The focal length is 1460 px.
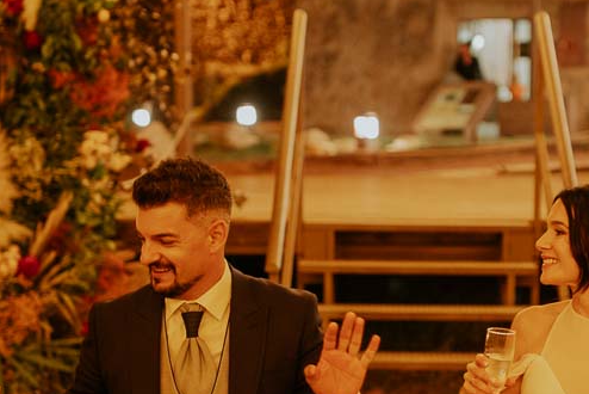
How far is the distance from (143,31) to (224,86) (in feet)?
34.3

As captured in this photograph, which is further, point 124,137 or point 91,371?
point 124,137

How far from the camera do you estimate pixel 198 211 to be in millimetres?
3400

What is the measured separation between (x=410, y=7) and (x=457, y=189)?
20.5 ft

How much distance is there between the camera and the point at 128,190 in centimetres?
733

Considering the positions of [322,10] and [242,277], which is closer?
[242,277]

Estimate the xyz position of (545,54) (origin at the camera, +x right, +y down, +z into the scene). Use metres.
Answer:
(1.22, -0.69, 7.04)

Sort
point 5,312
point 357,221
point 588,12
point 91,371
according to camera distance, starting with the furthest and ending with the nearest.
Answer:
1. point 588,12
2. point 357,221
3. point 5,312
4. point 91,371

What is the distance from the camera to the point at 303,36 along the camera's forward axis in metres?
6.93

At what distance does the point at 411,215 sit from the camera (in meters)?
8.06

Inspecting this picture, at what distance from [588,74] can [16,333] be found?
11306 millimetres

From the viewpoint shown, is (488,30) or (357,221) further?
(488,30)

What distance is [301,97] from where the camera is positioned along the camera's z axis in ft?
23.6

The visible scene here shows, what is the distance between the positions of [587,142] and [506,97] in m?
2.22

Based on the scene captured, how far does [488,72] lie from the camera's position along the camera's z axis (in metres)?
16.9

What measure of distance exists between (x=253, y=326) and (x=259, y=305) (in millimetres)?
59

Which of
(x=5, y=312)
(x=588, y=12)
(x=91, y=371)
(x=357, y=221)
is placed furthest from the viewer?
(x=588, y=12)

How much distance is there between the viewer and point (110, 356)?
3437 mm

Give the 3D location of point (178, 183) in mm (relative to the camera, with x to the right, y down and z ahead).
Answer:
(-267, -32, 3389)

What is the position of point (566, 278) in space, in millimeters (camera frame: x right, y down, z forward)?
(658, 197, 3488)

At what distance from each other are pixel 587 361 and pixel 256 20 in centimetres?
1460

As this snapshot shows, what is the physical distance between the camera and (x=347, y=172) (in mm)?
12992

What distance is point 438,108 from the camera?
16217 mm
